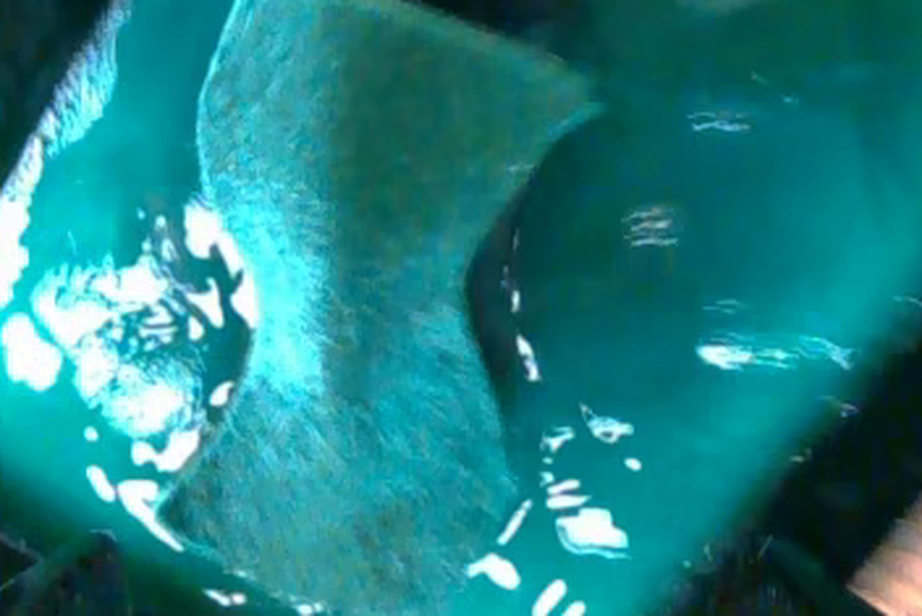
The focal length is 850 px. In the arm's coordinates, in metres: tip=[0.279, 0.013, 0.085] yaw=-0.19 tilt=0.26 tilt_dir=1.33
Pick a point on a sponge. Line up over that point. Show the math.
Sponge: at (383, 114)
Where the gripper would land: (417, 384)
Gap right in the picture ≈ -0.007 m
Gap up in the picture ≈ 0.051 m
Picture right, in the arm's axes = (cos(yaw), sin(yaw)) = (cos(-0.19), sin(-0.19)) = (0.982, -0.189)
Picture up, in the arm's axes = (-sin(yaw), cos(yaw)) = (0.189, 0.982)
Move = gap right · picture right + gap up · picture up = -0.007 · (0.982, -0.189) + 0.051 · (0.189, 0.982) = (0.003, 0.051) m
Target = tip + move = (0.279, 0.013) + (0.003, 0.051) = (0.282, 0.064) m
Length of the move = √(0.003² + 0.051²) = 0.051 m
Lined up already (within 0.02 m)? 0.051 ≥ 0.02, so no
